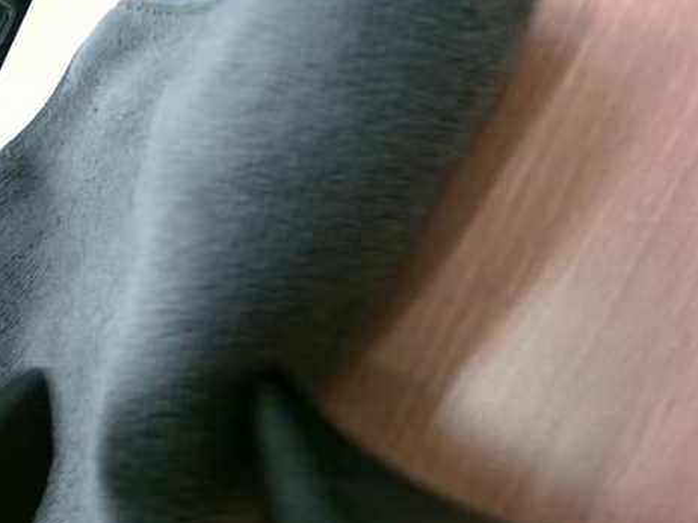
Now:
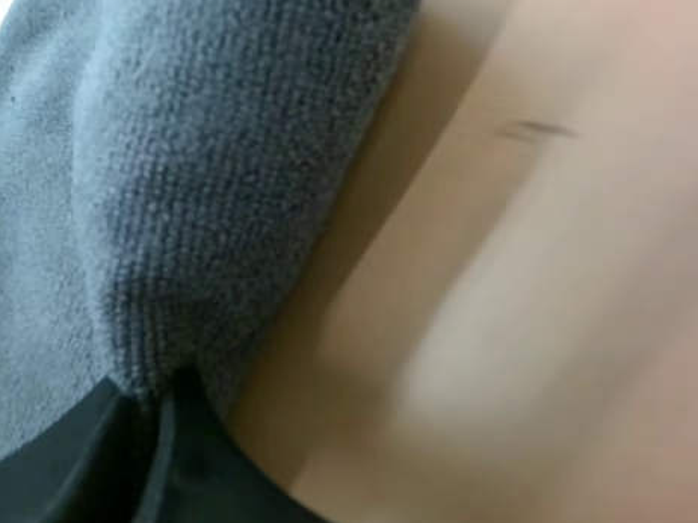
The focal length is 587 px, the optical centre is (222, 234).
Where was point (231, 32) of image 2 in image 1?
moved
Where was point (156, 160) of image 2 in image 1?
moved
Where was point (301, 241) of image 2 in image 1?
moved
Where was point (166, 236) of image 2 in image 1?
moved
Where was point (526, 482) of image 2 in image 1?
out of view
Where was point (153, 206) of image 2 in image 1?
moved
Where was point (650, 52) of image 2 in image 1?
out of view
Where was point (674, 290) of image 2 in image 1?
out of view
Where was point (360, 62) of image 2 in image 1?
moved
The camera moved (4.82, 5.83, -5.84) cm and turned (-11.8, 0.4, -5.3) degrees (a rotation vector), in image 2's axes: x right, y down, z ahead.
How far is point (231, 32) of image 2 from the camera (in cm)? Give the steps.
Match in image 1: it moved, so can't triangulate
Depth by eye: about 11.2 cm
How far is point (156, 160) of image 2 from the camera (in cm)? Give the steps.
Match in image 1: it moved, so can't triangulate
Depth by eye: about 11.6 cm
